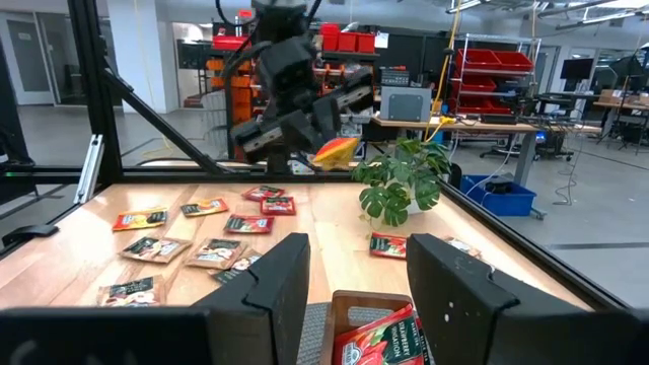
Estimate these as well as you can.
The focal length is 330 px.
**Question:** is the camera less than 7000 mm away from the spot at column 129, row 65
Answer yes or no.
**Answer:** Yes

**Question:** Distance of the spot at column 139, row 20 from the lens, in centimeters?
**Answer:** Maybe 444.0 cm.

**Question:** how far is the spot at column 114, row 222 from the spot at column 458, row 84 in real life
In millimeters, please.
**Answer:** Best guess: 4492 mm.

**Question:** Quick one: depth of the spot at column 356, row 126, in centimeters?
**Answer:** Depth: 231.4 cm.

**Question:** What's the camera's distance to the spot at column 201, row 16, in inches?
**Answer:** Estimated at 177.2 in.

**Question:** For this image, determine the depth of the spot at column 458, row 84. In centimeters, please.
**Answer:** Approximately 427.3 cm.

